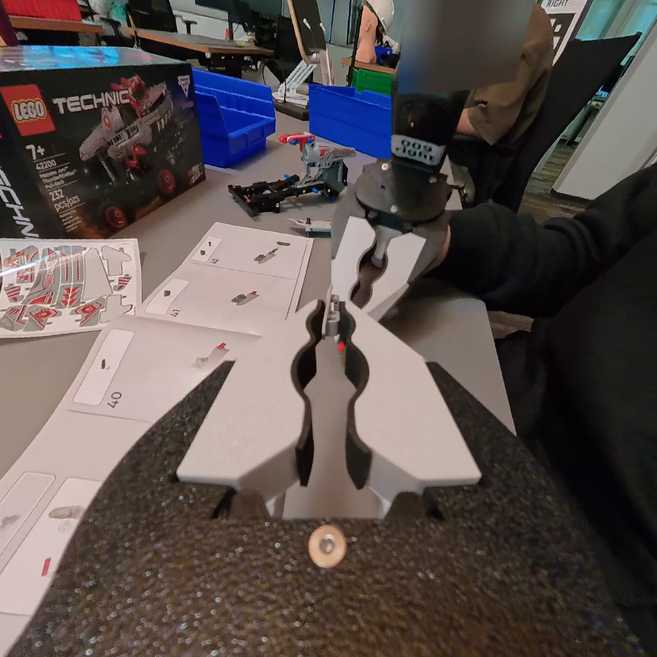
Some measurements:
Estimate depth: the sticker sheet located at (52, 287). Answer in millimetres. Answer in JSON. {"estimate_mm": 267}
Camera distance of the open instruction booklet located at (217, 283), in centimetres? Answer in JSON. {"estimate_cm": 30.3}
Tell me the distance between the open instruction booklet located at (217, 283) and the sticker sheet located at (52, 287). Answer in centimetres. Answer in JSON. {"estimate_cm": 13.6}
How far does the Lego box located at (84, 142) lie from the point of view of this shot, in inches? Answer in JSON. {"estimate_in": 11.2}
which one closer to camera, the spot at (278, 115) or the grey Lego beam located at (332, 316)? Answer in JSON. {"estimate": "grey Lego beam located at (332, 316)"}
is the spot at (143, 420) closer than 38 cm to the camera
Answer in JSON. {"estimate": true}
